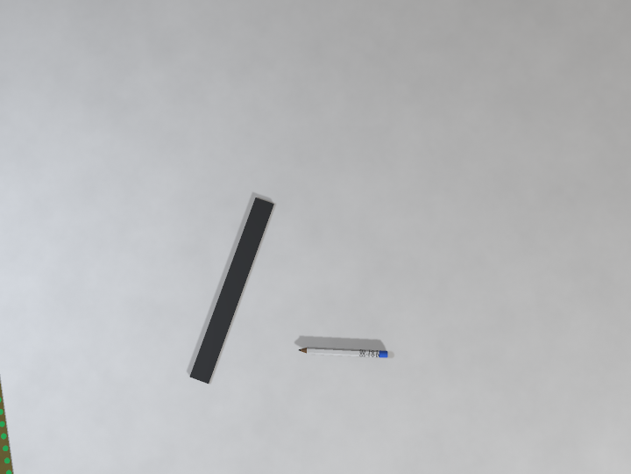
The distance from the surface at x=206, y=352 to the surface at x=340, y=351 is 0.153 metres.
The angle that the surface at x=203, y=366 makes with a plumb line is 90°.
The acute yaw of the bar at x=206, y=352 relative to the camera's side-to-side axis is 70°.
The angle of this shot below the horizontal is 83°.
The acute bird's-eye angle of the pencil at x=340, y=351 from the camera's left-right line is 3°.
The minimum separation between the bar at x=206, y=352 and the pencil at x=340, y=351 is 0.084 metres.
